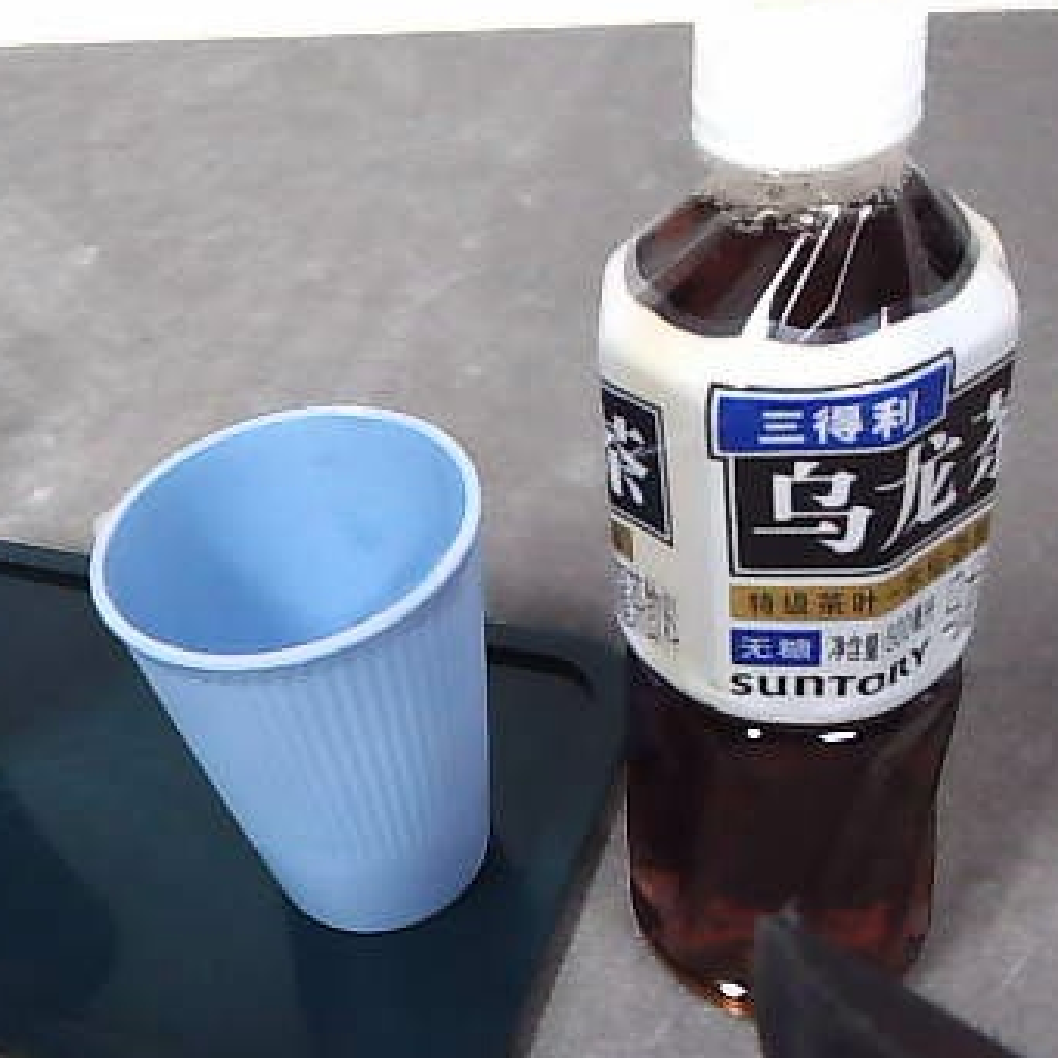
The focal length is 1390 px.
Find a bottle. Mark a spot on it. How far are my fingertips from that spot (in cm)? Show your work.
Where the fingertips would meet: pixel (343, 967), depth: about 12.3 cm
Bottle: pixel (808, 333), depth: about 19.7 cm
Ahead = object depth - fingertip depth = 19.7 - 12.3 = 7.4 cm
Right of the fingertips: about 6.6 cm
Down from the fingertips: about -7.2 cm
Straight-line distance = sqrt(ahead^2 + right^2 + down^2) = sqrt(7.4^2 + 6.6^2 + (-7.2)^2) = 12.3 cm
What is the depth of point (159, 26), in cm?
76.5
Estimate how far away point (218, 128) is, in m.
0.678
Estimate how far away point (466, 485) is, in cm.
27.8
